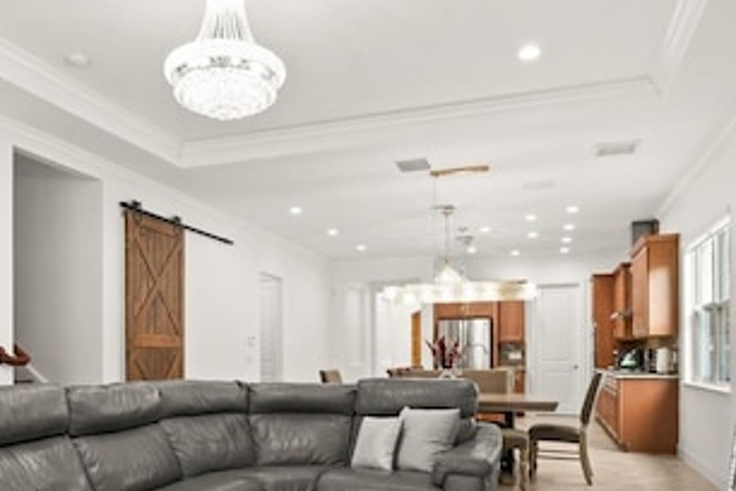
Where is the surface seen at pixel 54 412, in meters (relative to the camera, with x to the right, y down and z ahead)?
(-1.51, 0.80, 2.98)

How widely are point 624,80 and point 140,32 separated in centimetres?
341

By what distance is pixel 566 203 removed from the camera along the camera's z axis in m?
8.54

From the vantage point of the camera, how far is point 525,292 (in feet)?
28.5

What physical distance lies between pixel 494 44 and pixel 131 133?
9.76ft

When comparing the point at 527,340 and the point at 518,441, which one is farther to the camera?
the point at 527,340

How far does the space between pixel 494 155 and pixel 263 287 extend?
530 centimetres

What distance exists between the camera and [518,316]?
12.6 m

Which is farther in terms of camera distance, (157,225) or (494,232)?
(494,232)

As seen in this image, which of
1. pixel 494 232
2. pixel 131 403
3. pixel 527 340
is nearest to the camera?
pixel 131 403

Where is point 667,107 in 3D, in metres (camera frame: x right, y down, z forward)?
(2.15, -0.95, 5.41)

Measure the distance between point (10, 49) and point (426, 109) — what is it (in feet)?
10.1

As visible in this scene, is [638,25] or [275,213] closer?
[638,25]

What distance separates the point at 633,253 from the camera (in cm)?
892

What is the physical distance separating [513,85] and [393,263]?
7600 millimetres

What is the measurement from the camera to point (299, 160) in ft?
20.7

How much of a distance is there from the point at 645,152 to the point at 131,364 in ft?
17.0

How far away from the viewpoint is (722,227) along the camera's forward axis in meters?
6.09

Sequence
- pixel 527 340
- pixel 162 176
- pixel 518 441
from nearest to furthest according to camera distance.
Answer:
1. pixel 518 441
2. pixel 162 176
3. pixel 527 340

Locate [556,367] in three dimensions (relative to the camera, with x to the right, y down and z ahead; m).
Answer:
(3.34, 2.26, 12.33)

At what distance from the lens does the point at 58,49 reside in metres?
4.38

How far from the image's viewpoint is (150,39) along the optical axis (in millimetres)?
4316

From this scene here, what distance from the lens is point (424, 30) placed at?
441 cm
